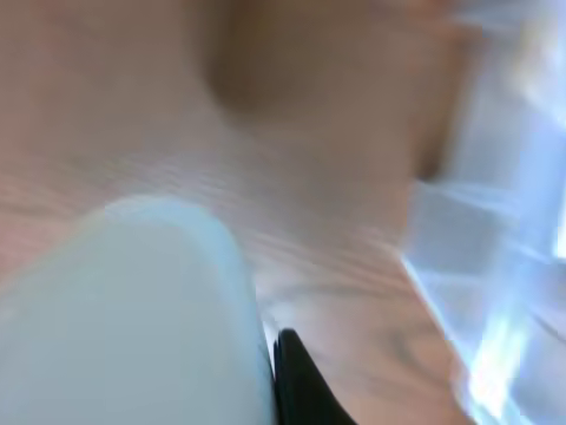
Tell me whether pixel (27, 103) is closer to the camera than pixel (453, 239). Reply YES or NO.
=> YES.
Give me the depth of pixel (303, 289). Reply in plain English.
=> Close to 29.5 centimeters.
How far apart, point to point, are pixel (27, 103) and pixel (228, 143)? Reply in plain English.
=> Somewhere around 13.3 centimeters.
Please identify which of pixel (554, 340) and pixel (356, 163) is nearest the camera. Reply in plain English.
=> Pixel (356, 163).
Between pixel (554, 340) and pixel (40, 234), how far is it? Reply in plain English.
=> Estimated: 41.7 centimeters.
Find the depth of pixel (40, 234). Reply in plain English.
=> Pixel (40, 234) sits about 26.3 centimeters away.
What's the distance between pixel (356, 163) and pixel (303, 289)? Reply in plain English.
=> ~10.3 centimeters
